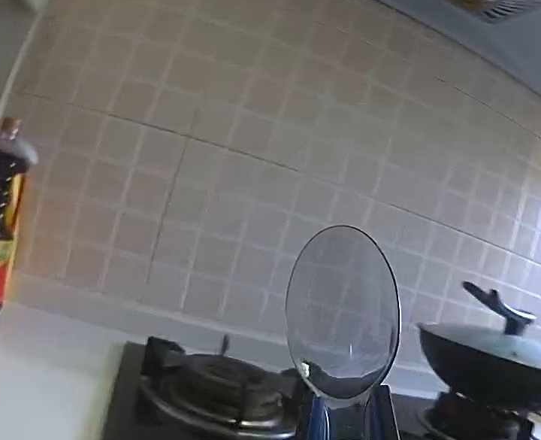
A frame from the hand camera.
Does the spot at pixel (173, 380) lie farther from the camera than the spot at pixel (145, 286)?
Nope.
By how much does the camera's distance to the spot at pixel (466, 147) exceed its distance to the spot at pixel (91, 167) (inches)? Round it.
Approx. 6 inches.
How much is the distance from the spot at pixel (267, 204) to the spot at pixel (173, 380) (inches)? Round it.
Approx. 16 inches.
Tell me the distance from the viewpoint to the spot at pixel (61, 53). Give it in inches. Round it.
Approx. 29 inches.
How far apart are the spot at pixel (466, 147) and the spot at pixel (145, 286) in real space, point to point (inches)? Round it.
Approx. 28 inches.
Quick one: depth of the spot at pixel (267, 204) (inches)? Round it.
Approx. 33 inches.
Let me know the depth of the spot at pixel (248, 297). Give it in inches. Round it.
Approx. 33 inches.
